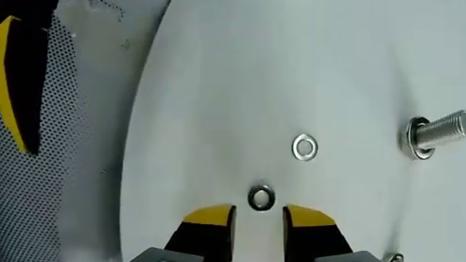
Question: Leave the leftmost of the two items and take the other. Which one gets taken, the large bolt located at column 421, row 135 or the small washer located at column 303, row 138?
Answer: The large bolt.

Question: In standard pixel coordinates, does the large bolt located at column 421, row 135 have a larger x-coordinate than the small washer located at column 303, row 138?
Answer: Yes.

